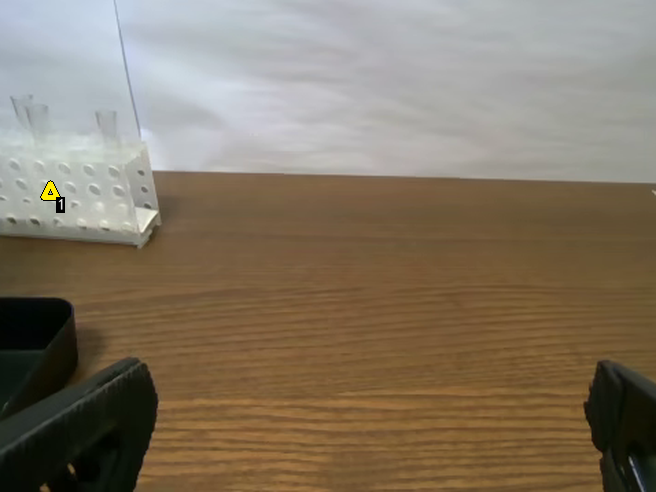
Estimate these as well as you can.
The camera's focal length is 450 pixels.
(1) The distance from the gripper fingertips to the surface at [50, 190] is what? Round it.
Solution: 44 cm
